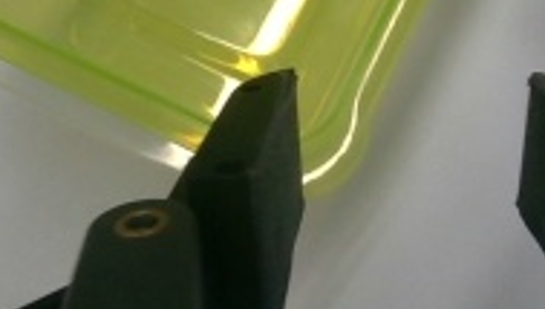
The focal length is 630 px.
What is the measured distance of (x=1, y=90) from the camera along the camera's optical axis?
7.72 inches

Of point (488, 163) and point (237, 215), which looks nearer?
point (237, 215)

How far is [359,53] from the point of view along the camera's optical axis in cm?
18.6

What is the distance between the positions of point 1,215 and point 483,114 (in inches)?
5.54

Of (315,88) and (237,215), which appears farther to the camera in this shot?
(315,88)

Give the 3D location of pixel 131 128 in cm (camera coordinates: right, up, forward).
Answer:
(-4.0, 0.8, 19.0)

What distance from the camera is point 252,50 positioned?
0.19 m

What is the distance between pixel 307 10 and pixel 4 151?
96 mm

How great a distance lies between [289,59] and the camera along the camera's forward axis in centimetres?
18.9

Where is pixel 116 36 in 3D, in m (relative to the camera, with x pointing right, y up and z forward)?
(-0.045, 0.035, 0.192)

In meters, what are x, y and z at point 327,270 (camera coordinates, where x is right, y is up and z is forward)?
(0.016, -0.032, 0.176)

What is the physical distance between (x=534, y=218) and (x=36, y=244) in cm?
13.8

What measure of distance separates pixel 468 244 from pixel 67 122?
12.1 centimetres

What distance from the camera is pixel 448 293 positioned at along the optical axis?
0.564 ft

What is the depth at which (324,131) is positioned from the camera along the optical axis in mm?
182

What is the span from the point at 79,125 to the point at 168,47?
0.112 ft

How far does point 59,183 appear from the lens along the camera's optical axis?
0.19m

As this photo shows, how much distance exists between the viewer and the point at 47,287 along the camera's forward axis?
0.18 metres

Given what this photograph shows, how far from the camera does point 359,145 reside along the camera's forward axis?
181 millimetres

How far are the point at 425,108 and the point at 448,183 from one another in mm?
24
